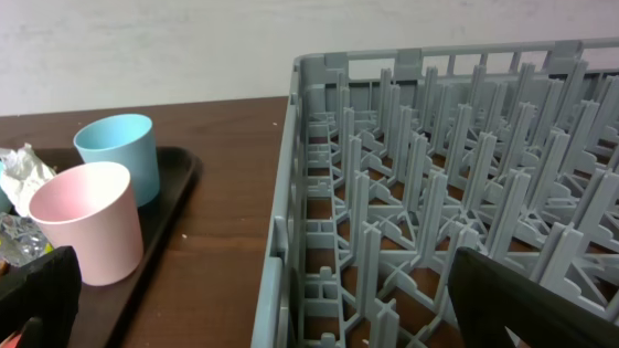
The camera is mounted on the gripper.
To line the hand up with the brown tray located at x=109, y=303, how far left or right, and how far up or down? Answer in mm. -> 129 left, 161 down
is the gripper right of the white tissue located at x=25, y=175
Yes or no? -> yes
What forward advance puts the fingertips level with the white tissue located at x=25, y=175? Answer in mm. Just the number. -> 269
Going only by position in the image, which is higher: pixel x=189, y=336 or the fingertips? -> the fingertips
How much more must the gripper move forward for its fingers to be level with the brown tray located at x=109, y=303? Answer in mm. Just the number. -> 135
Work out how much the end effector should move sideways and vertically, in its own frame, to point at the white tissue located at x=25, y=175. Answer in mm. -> 269 left, 119 down
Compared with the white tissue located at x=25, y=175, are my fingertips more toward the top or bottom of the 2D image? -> bottom
